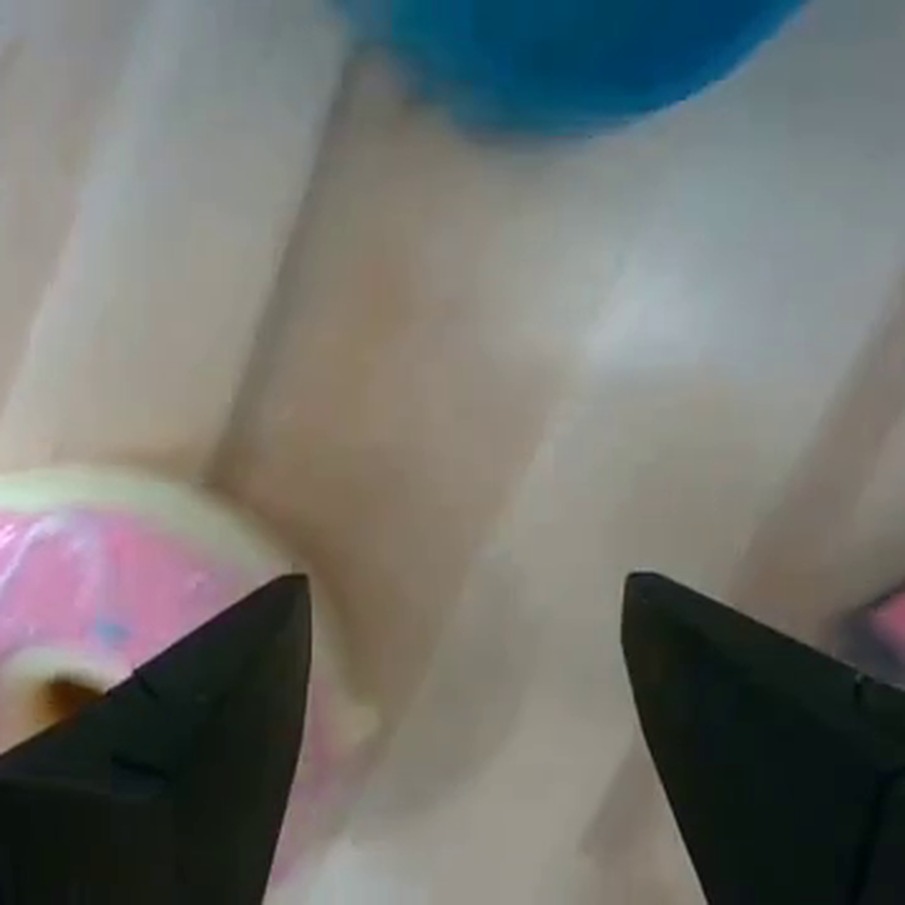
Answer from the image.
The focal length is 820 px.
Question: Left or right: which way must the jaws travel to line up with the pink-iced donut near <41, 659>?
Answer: left

